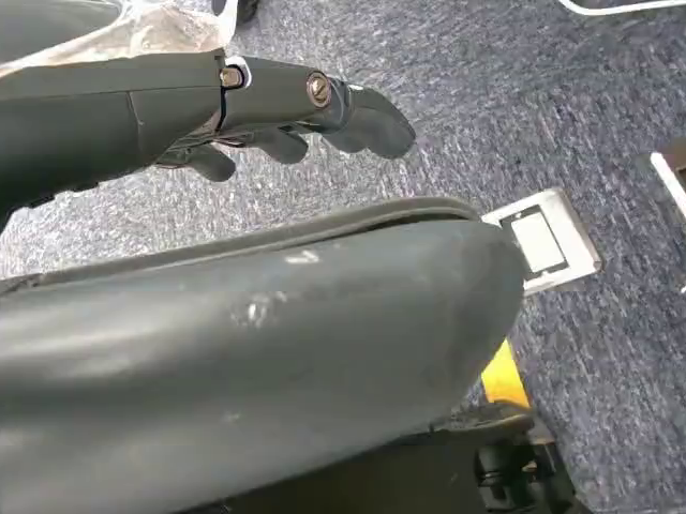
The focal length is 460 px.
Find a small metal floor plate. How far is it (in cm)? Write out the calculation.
Position in the image: (537, 218)
Edge pixels: (521, 200), (565, 281)
Size in pixels = sqrt((565 - 521)^2 + (281 - 200)^2) = 92 px
Actual size: about 12.4 cm
Depth = focal length * actual size / size in pixels = 460 * 12.4 / 92 = 62.0 cm
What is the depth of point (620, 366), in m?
0.538
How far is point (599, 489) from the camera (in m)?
0.520
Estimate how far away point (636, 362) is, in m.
0.533
